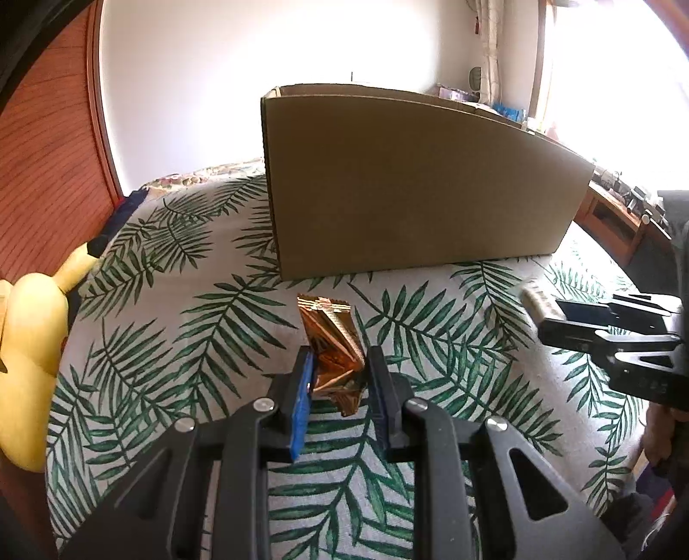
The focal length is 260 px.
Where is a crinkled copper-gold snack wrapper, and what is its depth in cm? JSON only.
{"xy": [332, 336], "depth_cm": 11.6}
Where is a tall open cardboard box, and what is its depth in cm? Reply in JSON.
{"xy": [414, 190], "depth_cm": 14.8}
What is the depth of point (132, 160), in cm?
135.9
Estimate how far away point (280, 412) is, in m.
0.075
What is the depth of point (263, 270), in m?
0.192
